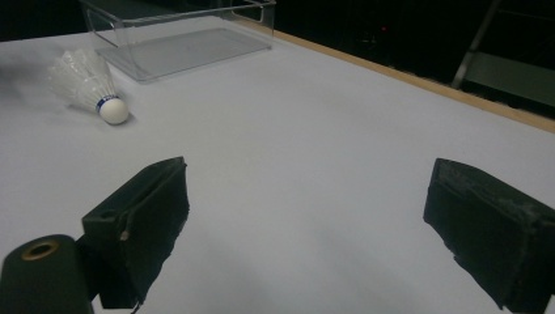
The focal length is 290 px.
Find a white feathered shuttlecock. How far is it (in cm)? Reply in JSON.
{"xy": [81, 83], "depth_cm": 28.6}
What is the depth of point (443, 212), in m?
0.083
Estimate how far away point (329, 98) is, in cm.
37.1
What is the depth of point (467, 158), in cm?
28.6
